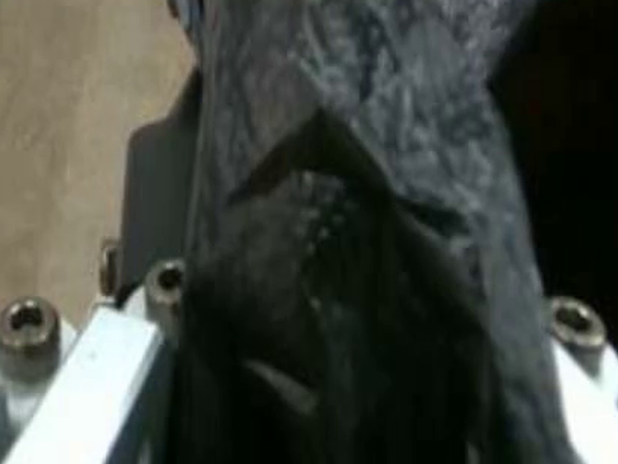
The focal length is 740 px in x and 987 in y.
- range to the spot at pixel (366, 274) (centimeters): 8.6
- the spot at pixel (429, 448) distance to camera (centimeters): 8.7
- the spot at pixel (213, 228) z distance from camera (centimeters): 9.2
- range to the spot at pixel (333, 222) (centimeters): 8.5
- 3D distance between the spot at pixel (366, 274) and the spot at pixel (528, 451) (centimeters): 2.1
